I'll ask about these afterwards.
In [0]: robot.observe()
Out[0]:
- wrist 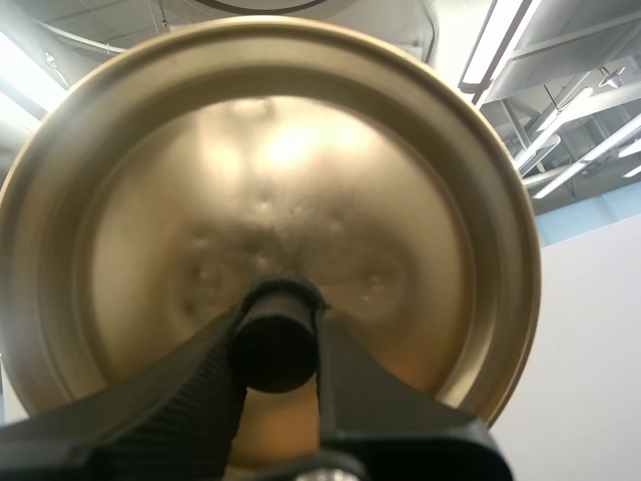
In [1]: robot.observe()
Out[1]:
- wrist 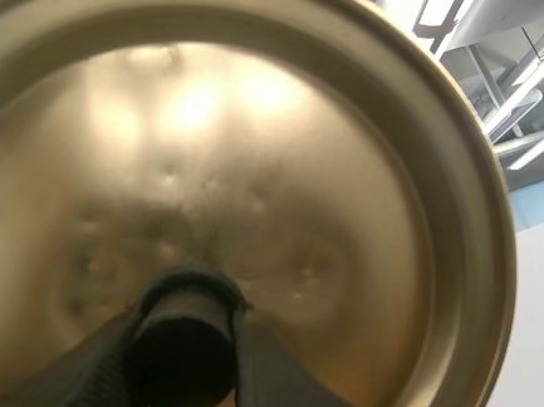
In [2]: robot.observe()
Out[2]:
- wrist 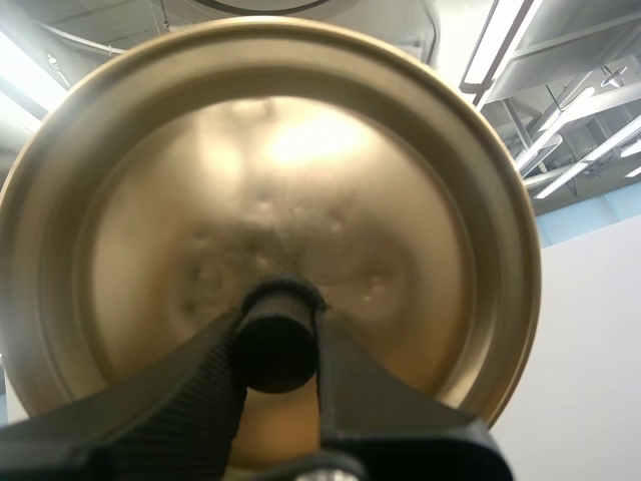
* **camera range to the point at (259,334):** 0.11 metres
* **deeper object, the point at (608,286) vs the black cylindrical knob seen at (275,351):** The point at (608,286)
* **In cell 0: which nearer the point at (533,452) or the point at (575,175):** The point at (533,452)
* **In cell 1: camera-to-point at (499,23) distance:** 2.63 metres
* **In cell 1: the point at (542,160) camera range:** 5.05 metres
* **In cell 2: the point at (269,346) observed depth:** 0.11 metres
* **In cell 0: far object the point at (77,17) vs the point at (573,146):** The point at (573,146)
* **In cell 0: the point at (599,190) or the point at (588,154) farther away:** The point at (599,190)
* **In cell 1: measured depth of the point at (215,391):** 0.11 metres
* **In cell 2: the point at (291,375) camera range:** 0.11 metres
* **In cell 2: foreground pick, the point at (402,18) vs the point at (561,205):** The point at (402,18)
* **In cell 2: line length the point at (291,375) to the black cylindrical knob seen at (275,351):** 0.01 metres
